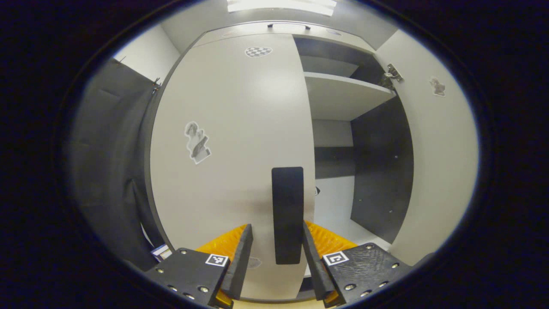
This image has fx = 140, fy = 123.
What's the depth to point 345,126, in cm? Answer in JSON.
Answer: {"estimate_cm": 43.6}
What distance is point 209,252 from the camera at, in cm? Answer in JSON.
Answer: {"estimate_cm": 7.0}
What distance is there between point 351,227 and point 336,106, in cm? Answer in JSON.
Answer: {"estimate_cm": 47.3}
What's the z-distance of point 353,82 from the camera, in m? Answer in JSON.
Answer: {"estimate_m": 0.187}
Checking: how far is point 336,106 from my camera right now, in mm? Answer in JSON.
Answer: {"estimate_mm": 313}
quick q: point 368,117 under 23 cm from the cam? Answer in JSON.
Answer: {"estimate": false}
